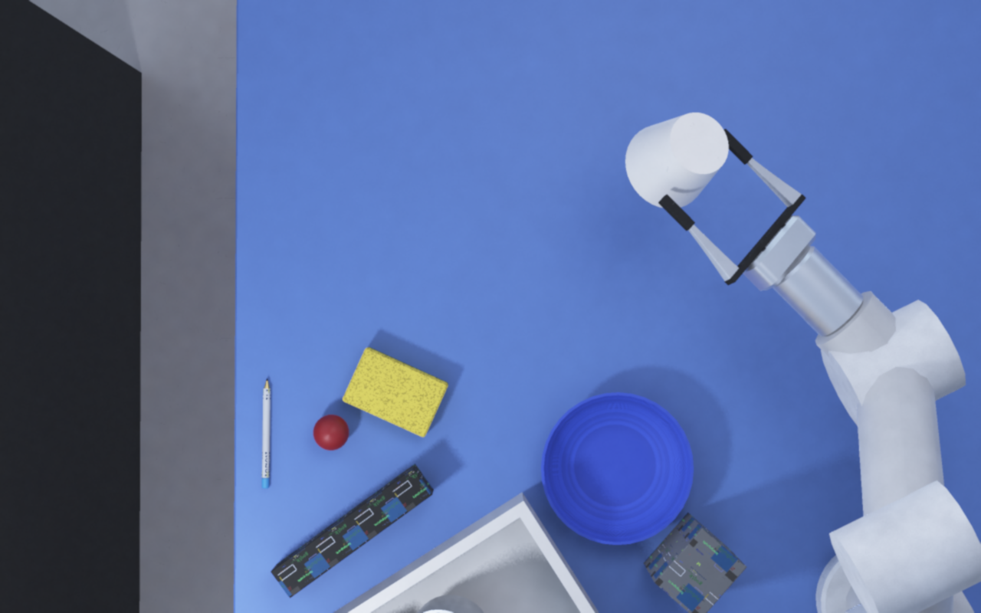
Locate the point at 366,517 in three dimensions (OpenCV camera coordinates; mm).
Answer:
(-135, 230, 1713)

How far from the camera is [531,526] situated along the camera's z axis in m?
1.69

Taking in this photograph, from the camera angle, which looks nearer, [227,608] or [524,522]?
[524,522]

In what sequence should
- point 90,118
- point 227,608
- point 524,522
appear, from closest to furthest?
1. point 524,522
2. point 90,118
3. point 227,608

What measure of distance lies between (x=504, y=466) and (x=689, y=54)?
0.51m

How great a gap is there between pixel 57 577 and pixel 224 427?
55.7 cm

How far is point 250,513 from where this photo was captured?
1.76 m

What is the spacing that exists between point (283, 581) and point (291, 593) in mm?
15

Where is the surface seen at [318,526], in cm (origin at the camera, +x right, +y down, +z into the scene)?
(-19.3, 24.7, 176.3)

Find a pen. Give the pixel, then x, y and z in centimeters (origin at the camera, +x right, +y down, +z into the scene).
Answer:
[266,435], at (-25.0, 14.4, 175.4)

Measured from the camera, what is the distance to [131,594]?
2618 millimetres

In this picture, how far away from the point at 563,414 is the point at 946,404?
17.02 inches

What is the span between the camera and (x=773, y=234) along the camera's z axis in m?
1.54

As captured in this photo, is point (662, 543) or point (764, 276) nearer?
point (764, 276)

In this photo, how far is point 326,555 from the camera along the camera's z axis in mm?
1714

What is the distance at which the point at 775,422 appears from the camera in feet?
5.78

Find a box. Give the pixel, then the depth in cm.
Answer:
(693, 566), 164.1 cm

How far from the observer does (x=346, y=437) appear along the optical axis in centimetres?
173.4

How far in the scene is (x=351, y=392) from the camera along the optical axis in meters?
1.74
